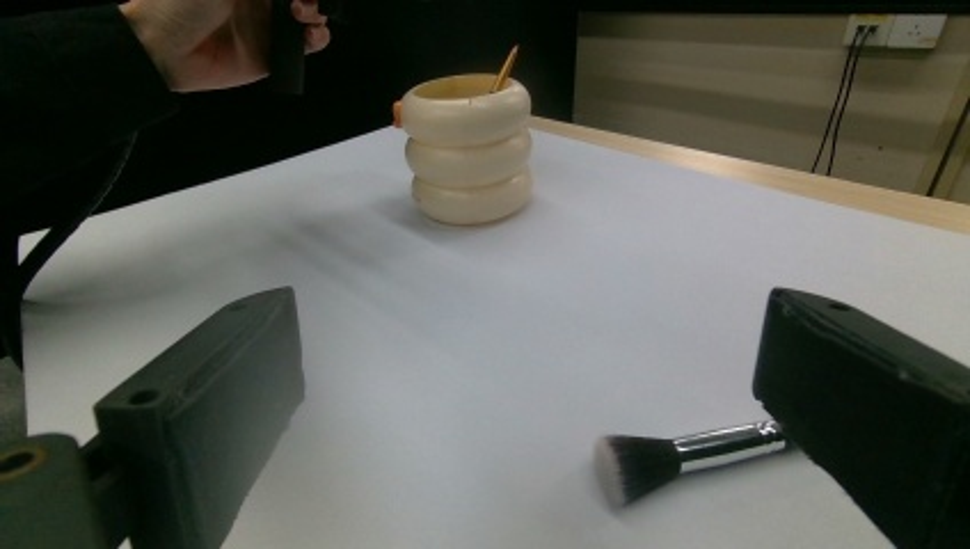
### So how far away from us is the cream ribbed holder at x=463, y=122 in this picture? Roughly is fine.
35 cm

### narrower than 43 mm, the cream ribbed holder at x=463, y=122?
no

